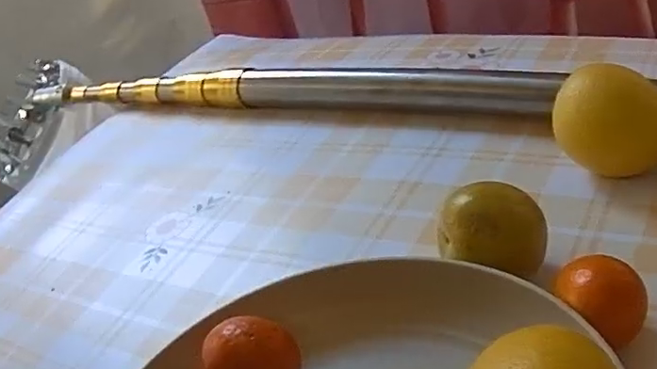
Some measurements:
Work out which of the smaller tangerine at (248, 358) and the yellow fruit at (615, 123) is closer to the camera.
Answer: the smaller tangerine
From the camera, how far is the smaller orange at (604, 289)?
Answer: 9.5 inches
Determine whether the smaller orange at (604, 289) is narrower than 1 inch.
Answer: nope
